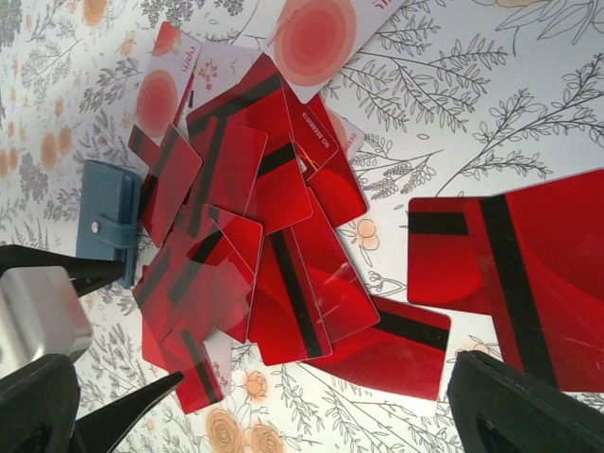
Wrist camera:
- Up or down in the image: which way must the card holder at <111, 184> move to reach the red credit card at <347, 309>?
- down
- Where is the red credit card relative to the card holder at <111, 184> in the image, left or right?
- right
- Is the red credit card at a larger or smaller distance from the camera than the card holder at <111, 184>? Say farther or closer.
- closer
